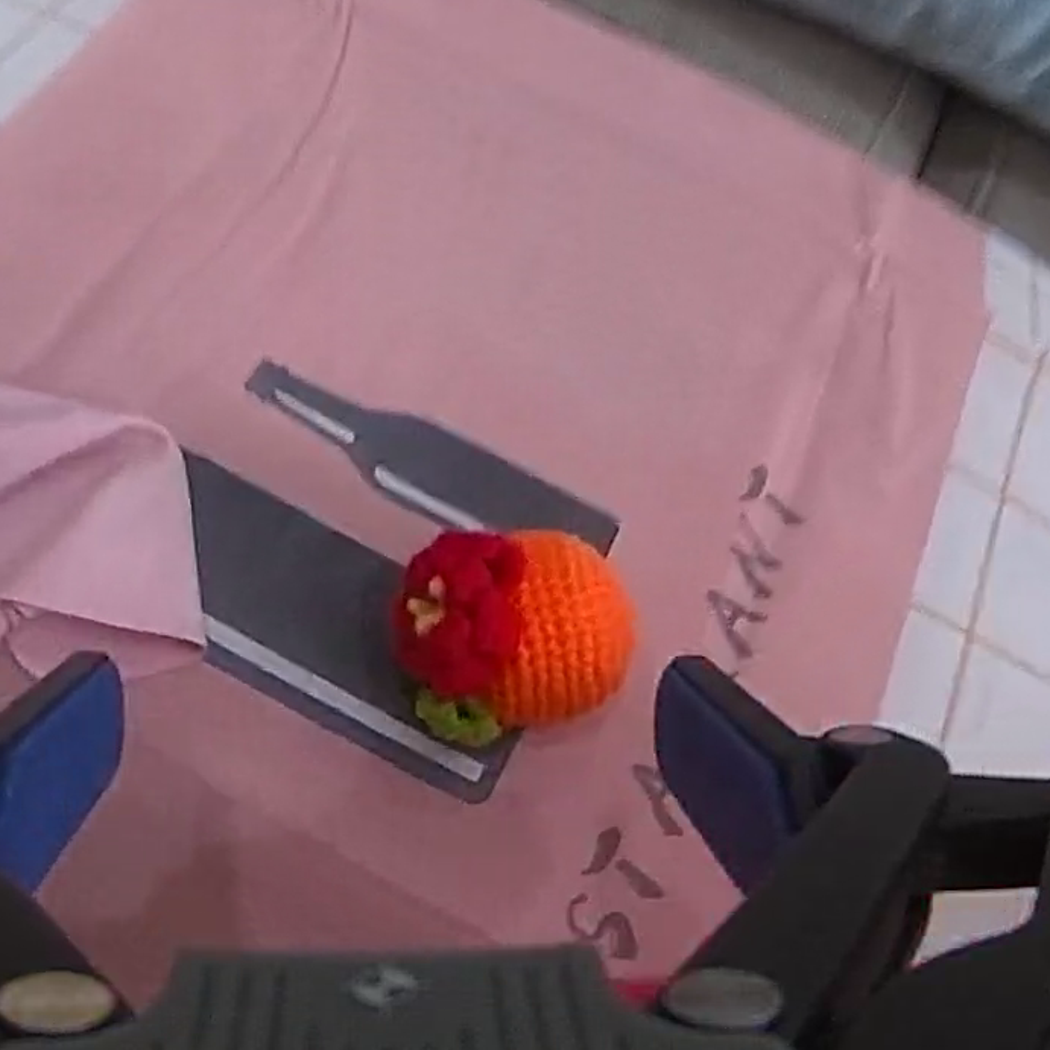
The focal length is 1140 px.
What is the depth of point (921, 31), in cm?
37.3
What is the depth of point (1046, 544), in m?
0.296
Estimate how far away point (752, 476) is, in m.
0.295
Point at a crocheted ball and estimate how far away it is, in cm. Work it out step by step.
Pixel: (518, 631)
Endpoints: (395, 633), (634, 628)
Apparent size = √((634 - 395)² + (633 - 628)²) = 239 px
True size ≈ 5.0 cm
Depth = focal length × true size / apparent size = 1140 × 5.0 / 239 = 23.8 cm
